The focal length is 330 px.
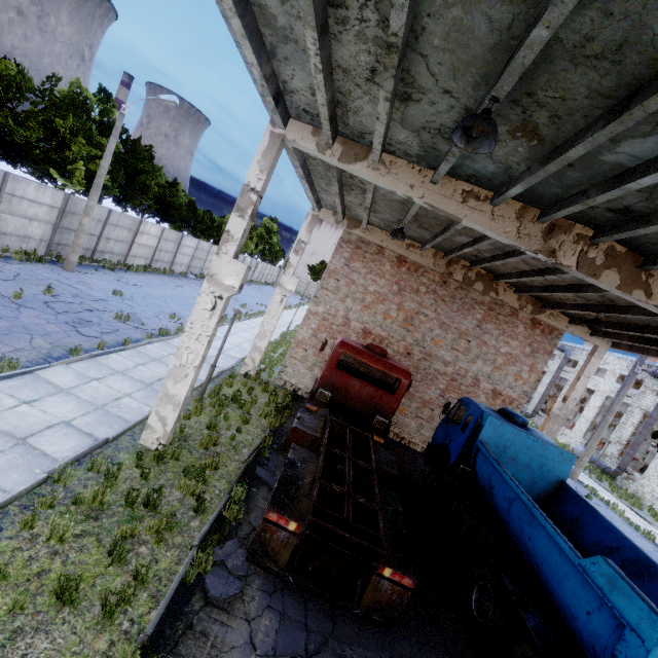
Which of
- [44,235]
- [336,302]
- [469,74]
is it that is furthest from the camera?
[44,235]

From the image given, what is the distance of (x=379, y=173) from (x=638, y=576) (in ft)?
32.2

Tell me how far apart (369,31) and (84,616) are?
817cm

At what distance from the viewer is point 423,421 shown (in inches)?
595

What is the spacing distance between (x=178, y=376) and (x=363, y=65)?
6821mm

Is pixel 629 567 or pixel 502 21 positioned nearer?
pixel 502 21

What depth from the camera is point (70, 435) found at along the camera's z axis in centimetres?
702

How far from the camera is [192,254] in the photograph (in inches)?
1282

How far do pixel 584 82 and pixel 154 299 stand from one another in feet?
68.4

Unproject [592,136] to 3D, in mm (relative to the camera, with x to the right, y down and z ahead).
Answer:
(3023, -2210, 3771)

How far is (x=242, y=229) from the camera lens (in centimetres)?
707

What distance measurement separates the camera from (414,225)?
1134cm

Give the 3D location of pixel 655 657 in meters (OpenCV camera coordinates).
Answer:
(3.97, 4.00, 4.00)

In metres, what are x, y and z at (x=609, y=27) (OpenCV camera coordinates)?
(2.43, -2.62, 2.86)

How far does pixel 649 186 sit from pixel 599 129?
1924 mm

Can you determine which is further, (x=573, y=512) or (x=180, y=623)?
(x=573, y=512)

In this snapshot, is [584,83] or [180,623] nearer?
[584,83]

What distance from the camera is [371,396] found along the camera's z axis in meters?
11.2

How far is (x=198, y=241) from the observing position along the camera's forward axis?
3244 cm

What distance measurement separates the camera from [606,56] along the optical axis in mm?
3115

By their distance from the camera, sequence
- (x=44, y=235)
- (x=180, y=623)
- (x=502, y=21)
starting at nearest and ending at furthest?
(x=502, y=21) → (x=180, y=623) → (x=44, y=235)

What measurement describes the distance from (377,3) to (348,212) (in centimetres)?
964

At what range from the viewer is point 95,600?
4.53 meters
